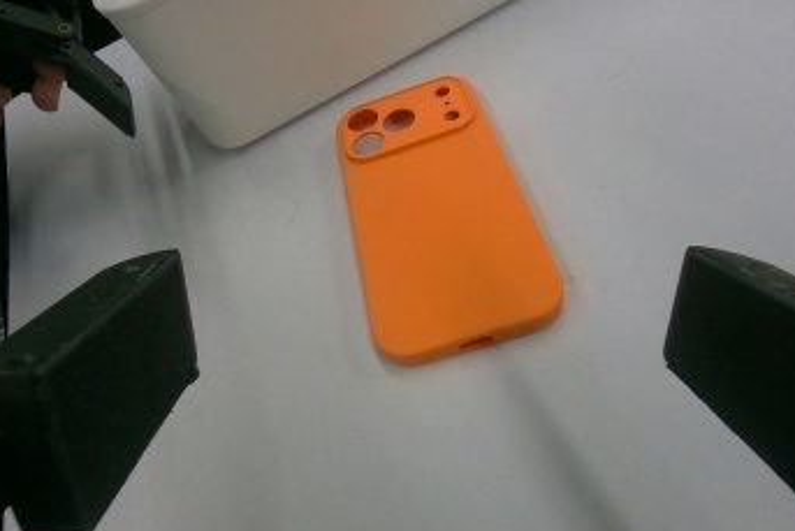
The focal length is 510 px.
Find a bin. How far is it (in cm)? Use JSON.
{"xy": [286, 56], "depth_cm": 26.1}
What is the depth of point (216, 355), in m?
0.222
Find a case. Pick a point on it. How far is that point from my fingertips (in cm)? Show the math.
Where the fingertips would meet: at (433, 307), depth ≈ 11.2 cm
Case: at (448, 233), depth ≈ 20.9 cm
Ahead = object depth - fingertip depth = 20.9 - 11.2 = 9.7 cm
Right of the fingertips ≈ 1.4 cm
Down from the fingertips ≈ -2.5 cm
Straight-line distance = √(ahead² + right² + down²) = √(9.7² + 1.4² + (-2.5)²) = 10.1 cm
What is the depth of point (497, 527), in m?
0.157
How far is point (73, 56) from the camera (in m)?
0.212
